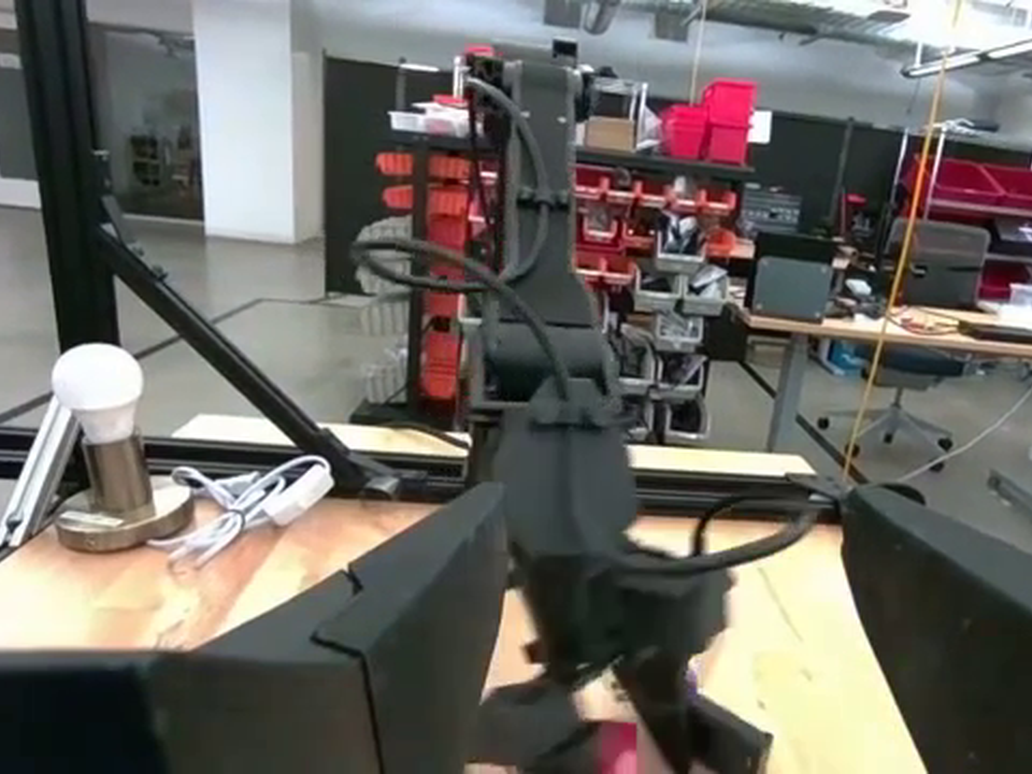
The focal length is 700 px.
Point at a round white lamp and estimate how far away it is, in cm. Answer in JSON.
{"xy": [132, 512], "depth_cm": 55.9}
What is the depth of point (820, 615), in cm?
56.3
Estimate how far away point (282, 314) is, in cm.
416.6
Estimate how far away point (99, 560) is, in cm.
53.0
